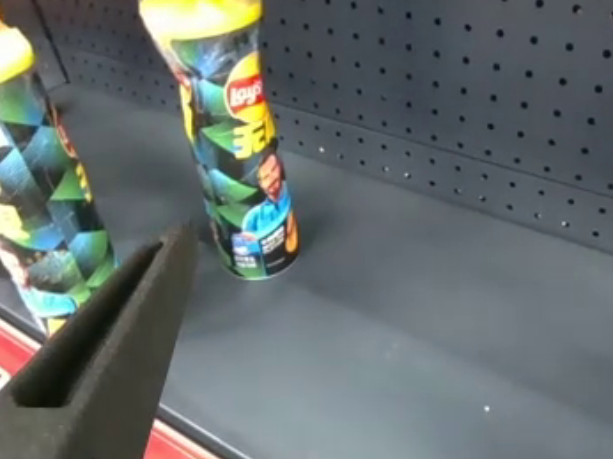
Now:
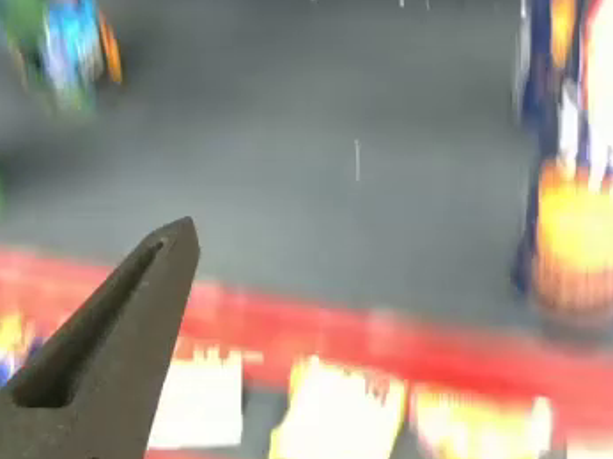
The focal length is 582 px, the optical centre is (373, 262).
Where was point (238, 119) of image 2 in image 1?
[382, 329]
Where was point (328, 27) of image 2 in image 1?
[489, 251]
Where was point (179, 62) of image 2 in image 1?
[346, 253]
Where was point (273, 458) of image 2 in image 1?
out of view
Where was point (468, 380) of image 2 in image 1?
out of view
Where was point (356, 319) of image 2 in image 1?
out of view
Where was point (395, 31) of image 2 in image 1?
[553, 273]
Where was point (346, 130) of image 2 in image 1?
[480, 373]
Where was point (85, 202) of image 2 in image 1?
[228, 377]
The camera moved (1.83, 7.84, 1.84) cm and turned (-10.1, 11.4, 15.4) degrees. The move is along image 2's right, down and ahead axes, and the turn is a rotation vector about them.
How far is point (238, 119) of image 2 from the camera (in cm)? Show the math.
In image 1: (382, 329)
Lens distortion: small
Corrected for the turn = (382, 329) rotated by (10.1, -11.4, -15.4) degrees = (270, 238)
Parallax in y = 238 − 119 = 119 px
Pixels from centre = 238 − 262 = -24 px
Depth = (focal length × move down − pixels from centre × move ahead) ÷ parallax = (582 × 7.84 − (-24) × 1.84) ÷ 119 = (4562.88 − (-44.16)) ÷ 119 = 4607.04 ÷ 119 = 38.7 cm
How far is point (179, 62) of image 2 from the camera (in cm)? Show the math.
In image 1: (346, 253)
Lens distortion: small
Corrected for the turn = (346, 253) rotated by (10.1, -11.4, -15.4) degrees = (211, 172)
Parallax in y = 172 − 62 = 110 px
Pixels from centre = 172 − 262 = -90 px
Depth = (focal length × move down − pixels from centre × move ahead) ÷ parallax = (582 × 7.84 − (-90) × 1.84) ÷ 110 = (4562.88 − (-165.6)) ÷ 110 = 4728.48 ÷ 110 = 43.0 cm
